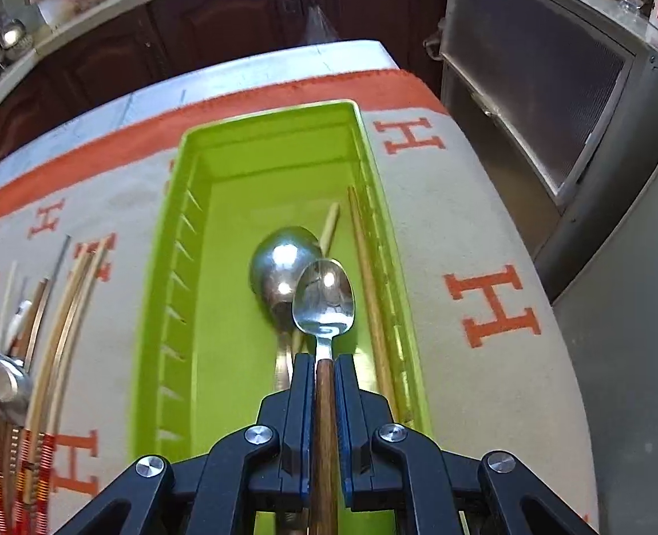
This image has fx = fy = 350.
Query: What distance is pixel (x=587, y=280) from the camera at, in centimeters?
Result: approximately 47.7 cm
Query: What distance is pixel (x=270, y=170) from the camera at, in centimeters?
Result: approximately 24.2 cm
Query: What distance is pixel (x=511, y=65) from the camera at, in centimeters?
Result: approximately 52.4 cm
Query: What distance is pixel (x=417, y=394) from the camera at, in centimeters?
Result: approximately 11.4 cm
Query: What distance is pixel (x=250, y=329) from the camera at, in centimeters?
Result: approximately 18.3 cm
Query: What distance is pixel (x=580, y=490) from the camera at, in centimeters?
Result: approximately 11.6 cm
